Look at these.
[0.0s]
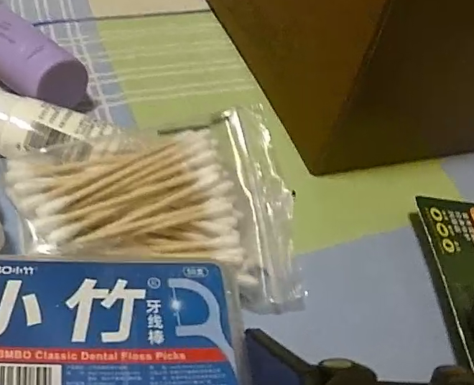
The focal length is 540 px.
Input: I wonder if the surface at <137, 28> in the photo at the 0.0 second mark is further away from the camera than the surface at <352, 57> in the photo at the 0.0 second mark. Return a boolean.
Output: True
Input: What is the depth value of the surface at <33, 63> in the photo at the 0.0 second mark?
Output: 8.3 in
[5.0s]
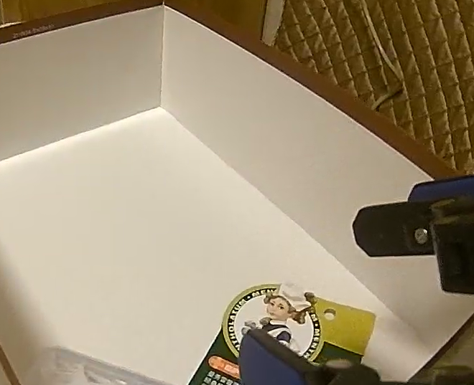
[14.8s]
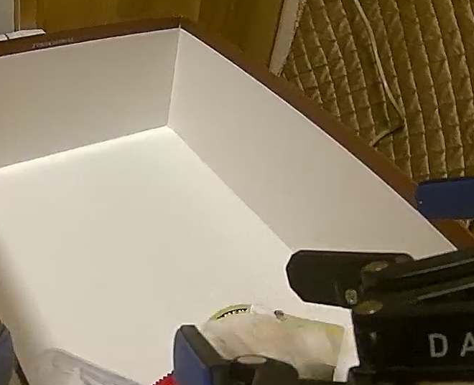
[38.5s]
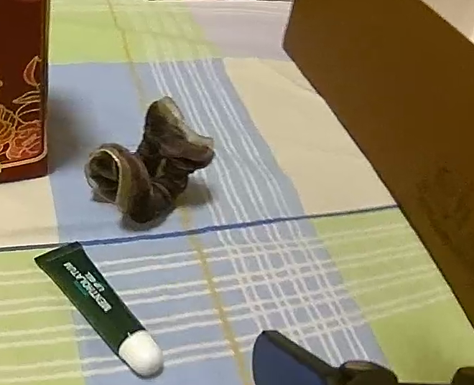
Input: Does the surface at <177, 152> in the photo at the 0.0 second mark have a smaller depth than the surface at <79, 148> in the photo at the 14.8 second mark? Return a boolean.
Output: True
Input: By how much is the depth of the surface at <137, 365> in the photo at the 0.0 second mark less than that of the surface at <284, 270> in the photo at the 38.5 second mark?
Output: 6.1 in
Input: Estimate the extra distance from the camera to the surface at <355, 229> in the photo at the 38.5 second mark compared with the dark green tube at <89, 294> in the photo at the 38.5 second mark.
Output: 3.5 in
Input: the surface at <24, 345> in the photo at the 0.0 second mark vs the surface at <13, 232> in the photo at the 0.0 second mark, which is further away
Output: The surface at <13, 232> in the photo at the 0.0 second mark
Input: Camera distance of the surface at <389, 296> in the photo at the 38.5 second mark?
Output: 11.4 in
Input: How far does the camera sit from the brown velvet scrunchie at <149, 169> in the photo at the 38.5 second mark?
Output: 10.8 in
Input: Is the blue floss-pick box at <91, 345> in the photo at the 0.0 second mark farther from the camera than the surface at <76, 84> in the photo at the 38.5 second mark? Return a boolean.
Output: False
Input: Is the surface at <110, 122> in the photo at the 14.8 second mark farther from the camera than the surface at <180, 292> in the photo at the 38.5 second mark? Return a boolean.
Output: True
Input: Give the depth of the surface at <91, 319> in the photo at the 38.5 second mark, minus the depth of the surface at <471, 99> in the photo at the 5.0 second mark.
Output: -16.9 in
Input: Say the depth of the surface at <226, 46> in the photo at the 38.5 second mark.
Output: 17.8 in
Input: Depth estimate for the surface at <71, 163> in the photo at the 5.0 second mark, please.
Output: 16.6 in
